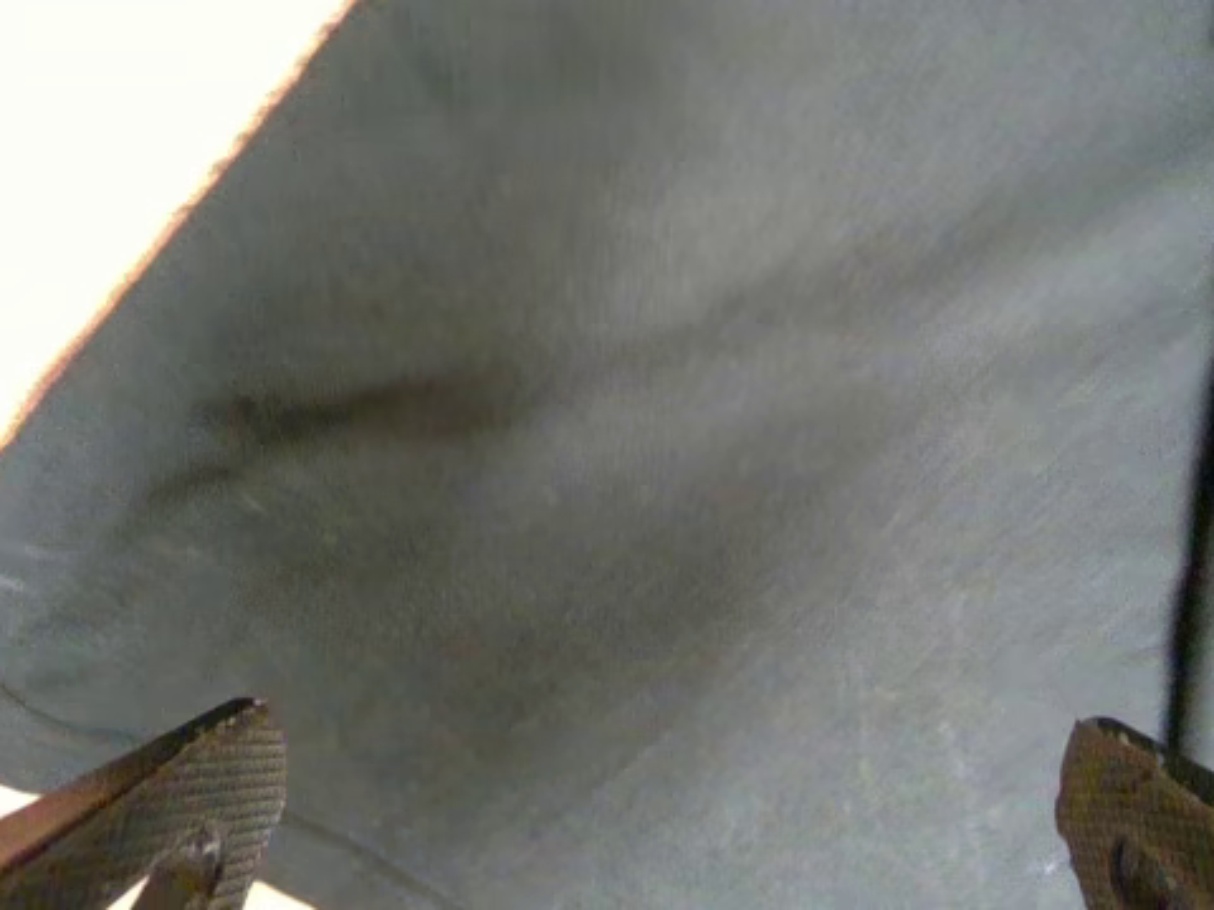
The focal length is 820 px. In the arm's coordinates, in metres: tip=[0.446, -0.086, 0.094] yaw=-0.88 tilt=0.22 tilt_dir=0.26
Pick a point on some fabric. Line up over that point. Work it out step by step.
Fabric: pixel (608, 443)
Going straight down, the gripper lands at: (632, 498)
Error right in the picture: about -0.005 m
Error up in the picture: about 0.012 m
Picture right, in the arm's axes = (cos(yaw), sin(yaw)) = (cos(-0.88), sin(-0.88)) = (0.637, -0.771)
Picture up, in the arm's axes = (-sin(yaw), cos(yaw)) = (0.771, 0.637)
Move = error right * picture right + error up * picture up = -0.005 * (0.637, -0.771) + 0.012 * (0.771, 0.637) = (0.006, 0.011) m
Target = tip + move = (0.446, -0.086) + (0.006, 0.011) = (0.452, -0.075) m
Length of the move = sqrt(0.006^2 + 0.011^2) = 0.013 m
Lined up before the move (within 0.02 m)? 0.013 < 0.02, so yes
